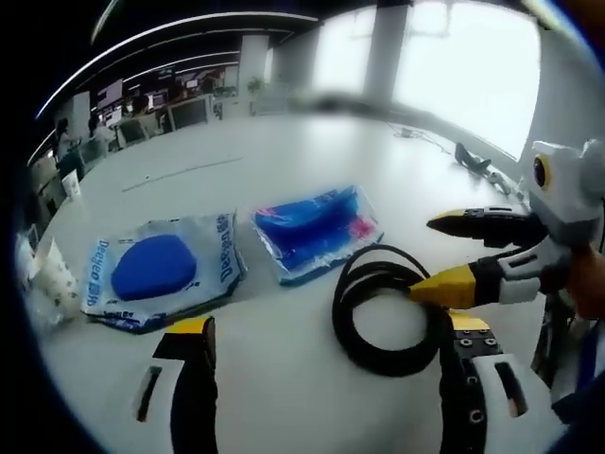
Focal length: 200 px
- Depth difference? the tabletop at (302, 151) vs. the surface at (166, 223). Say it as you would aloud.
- Ten inches.
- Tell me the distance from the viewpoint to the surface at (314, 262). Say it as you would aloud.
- Seven inches.
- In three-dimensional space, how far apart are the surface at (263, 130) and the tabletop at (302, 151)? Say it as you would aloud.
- Ten inches.
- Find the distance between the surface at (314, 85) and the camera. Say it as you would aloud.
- One hundred thirty-three inches.
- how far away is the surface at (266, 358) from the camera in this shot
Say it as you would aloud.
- Five inches.
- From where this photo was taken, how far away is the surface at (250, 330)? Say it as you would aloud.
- Five inches.
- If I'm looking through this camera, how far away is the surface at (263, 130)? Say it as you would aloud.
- Twenty-three inches.
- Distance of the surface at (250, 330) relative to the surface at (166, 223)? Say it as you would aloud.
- Six inches.
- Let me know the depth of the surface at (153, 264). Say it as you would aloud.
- Six inches.
